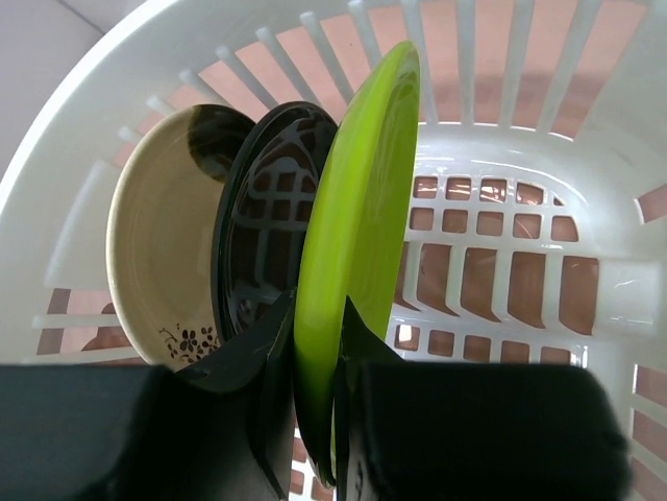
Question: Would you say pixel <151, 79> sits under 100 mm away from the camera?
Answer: Nope.

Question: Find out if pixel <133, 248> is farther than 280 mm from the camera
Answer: Nope.

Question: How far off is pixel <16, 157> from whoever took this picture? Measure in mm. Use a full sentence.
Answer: Looking through the camera, pixel <16, 157> is about 185 mm away.

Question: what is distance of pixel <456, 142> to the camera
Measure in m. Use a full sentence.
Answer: Pixel <456, 142> is at a depth of 0.263 m.

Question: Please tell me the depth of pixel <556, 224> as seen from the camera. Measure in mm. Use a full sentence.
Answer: From the viewpoint of this photo, pixel <556, 224> is 249 mm away.

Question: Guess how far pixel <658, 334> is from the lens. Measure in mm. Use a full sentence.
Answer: The camera is separated from pixel <658, 334> by 183 mm.

